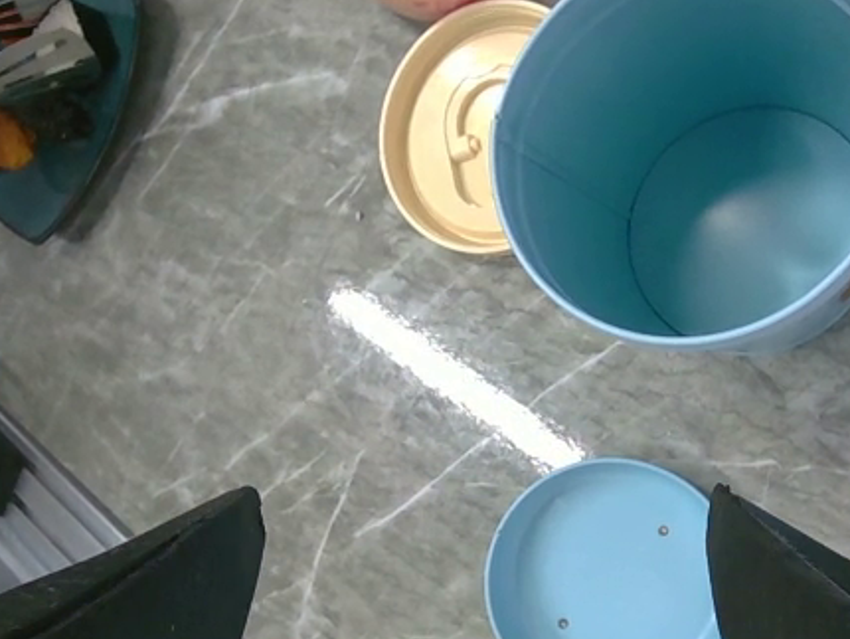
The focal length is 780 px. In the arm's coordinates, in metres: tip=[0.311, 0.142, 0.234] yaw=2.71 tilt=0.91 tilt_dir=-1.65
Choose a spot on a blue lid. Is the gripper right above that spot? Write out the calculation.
Blue lid: at (595, 578)
Where the gripper would land: (699, 432)
Error right in the image ≈ -0.045 m
Error up in the image ≈ -0.068 m
Image right, in the arm's axes = (cos(yaw), sin(yaw)) = (cos(2.71), sin(2.71)) = (-0.908, 0.418)
Image up, in the arm's axes = (-sin(yaw), cos(yaw)) = (-0.418, -0.908)
Move = error right × image right + error up × image up = -0.045 × (-0.908, 0.418) + (-0.068) × (-0.418, -0.908) = (0.069, 0.043) m
Goal = tip + move = (0.311, 0.142) + (0.069, 0.043) = (0.380, 0.185) m
Distance to move = √(0.069² + 0.043²) = 0.081 m
Lined up (within 0.02 m)? 0.081 ≥ 0.02, so no
